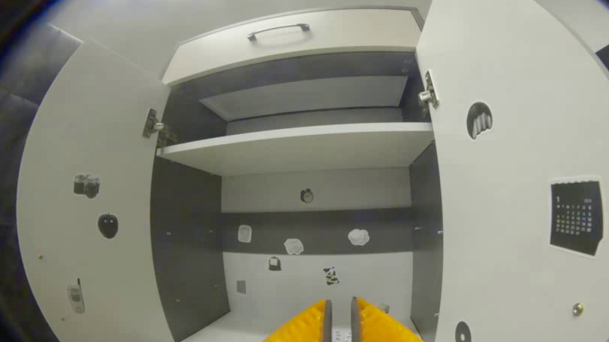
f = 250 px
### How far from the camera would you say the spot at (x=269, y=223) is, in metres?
About 0.590 metres.

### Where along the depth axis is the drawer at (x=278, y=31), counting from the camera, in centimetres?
About 40.3 centimetres.

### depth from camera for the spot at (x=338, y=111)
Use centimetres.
About 62.8 centimetres.

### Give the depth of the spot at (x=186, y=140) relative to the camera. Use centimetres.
About 48.4 centimetres.

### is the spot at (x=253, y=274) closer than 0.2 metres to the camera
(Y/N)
N.

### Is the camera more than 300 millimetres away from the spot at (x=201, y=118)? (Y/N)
Y.

